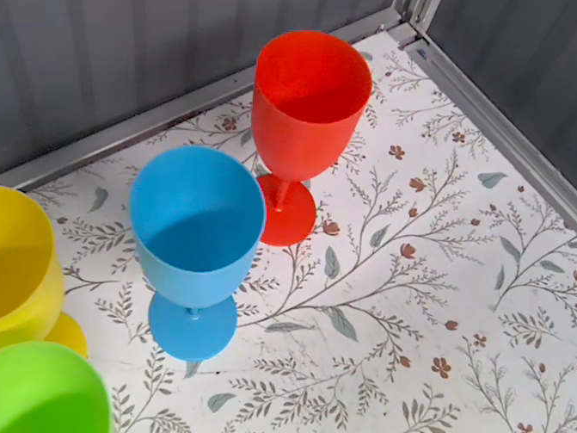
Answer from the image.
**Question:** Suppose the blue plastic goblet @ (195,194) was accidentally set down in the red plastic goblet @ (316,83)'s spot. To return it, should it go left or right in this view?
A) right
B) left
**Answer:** B

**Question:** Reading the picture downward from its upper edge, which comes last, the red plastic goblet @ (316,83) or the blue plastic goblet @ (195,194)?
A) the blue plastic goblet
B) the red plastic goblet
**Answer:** A

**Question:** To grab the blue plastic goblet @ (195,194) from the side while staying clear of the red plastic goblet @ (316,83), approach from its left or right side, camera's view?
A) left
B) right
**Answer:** A

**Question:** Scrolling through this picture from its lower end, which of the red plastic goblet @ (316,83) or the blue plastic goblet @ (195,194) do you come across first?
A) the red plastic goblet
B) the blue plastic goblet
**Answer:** B

